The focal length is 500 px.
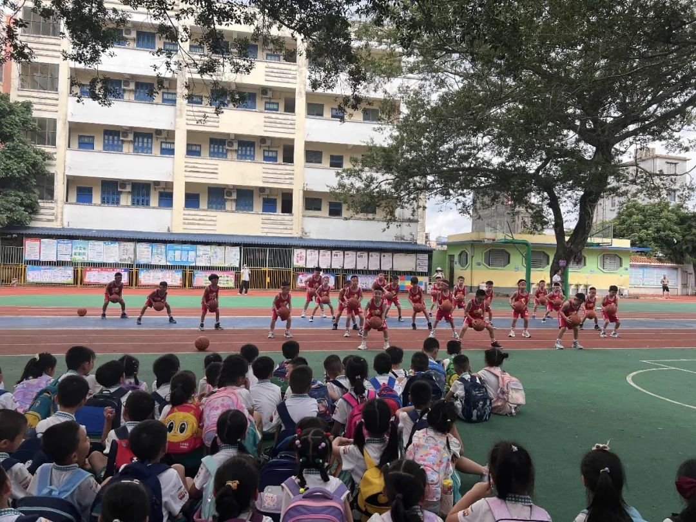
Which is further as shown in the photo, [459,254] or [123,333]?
[459,254]

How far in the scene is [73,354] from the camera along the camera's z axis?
16.8ft

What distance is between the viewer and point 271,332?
40.7ft

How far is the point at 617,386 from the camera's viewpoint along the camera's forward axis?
8359 mm

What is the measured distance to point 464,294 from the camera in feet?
50.5

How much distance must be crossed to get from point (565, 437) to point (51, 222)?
2957 cm

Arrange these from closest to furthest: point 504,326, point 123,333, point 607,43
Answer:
point 607,43 → point 123,333 → point 504,326

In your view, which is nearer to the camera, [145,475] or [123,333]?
[145,475]

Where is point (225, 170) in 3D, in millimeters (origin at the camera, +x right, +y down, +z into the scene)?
(-7398, -5485, 30109)

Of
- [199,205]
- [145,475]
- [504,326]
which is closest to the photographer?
[145,475]

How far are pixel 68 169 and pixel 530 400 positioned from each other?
29.1 metres

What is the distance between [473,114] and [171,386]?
11095mm

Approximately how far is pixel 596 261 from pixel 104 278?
30.8 metres

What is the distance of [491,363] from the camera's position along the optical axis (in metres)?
6.58

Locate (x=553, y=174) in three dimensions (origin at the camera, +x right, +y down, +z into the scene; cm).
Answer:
(839, -352, 2031)

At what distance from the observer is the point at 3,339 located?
11172 millimetres

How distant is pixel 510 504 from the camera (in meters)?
2.61

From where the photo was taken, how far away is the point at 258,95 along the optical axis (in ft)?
104

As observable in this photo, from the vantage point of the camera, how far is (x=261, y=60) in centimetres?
3125

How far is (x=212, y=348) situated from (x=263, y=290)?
56.4ft

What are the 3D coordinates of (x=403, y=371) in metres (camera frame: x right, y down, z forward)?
(0.66, 1.32, 5.93)

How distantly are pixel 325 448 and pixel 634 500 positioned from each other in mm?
3053

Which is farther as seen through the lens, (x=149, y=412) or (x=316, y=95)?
(x=316, y=95)
